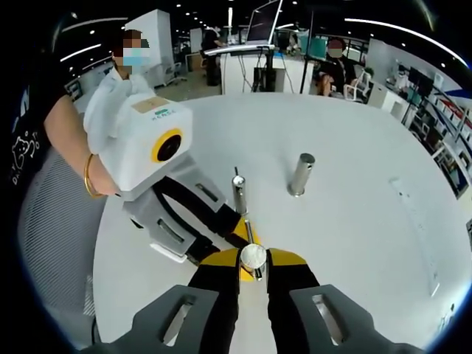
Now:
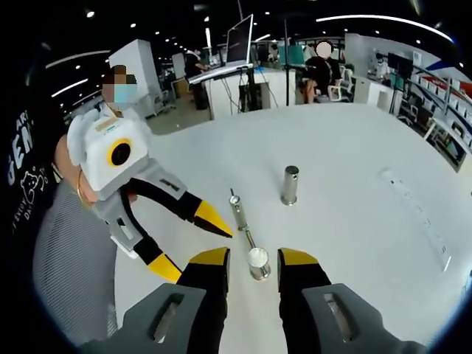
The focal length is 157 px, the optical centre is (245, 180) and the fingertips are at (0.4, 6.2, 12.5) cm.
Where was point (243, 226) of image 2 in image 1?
[242, 212]
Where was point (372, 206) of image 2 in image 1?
[377, 213]
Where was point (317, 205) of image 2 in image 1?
[325, 201]
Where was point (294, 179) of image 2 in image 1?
[308, 169]
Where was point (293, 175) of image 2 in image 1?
[308, 164]
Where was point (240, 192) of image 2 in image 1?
[245, 173]
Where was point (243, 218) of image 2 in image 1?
[243, 203]
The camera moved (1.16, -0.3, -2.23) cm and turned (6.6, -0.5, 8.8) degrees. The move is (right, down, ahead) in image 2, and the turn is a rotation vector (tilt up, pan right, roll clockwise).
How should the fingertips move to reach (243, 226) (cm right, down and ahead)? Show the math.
Match in image 1: (242, 212)
Lens distortion: small
Without the rotation = (242, 212) rotated by (-6.6, 0.5, -8.8) degrees = (250, 231)
Shift in x = 250 - 243 = 7 px, too small to triangulate
Estimated depth ~ 21.4 cm
Right of the camera ~ -0.4 cm
Down from the camera ~ 6.6 cm
From the fingertips = (right, down, depth) - fingertips = (-0.4, 6.6, 21.4) - (0.4, 6.2, 12.5) = (-0.8, 0.4, 8.9) cm
Would closing now pinch that exact spot? no
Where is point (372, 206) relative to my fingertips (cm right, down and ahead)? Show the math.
Match in image 1: (377, 213)
Lens distortion: too large to triangulate
Estimated depth ~ 20.6 cm
Right of the camera ~ 22.4 cm
Down from the camera ~ 4.6 cm
From the fingertips = (right, down, depth) - fingertips = (22.4, 4.6, 20.6) - (0.4, 6.2, 12.5) = (22.0, -1.6, 8.1) cm
Would closing now pinch that exact spot? no
